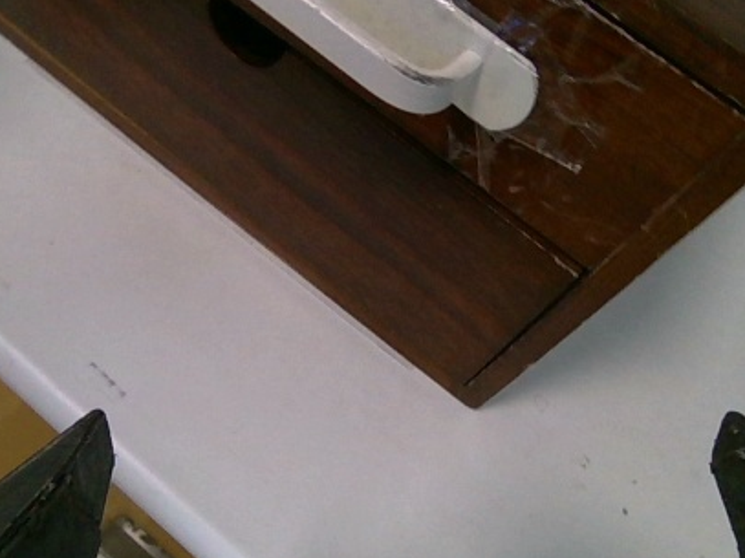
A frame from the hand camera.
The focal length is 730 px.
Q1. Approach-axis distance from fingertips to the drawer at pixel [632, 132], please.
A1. 5.5 inches.

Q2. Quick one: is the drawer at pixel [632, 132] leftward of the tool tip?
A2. No.

